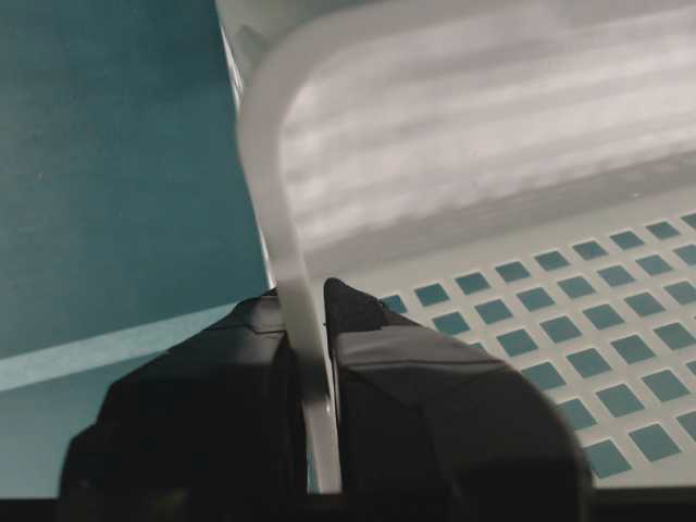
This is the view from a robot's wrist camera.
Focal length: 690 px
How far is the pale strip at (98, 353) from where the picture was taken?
25 cm.
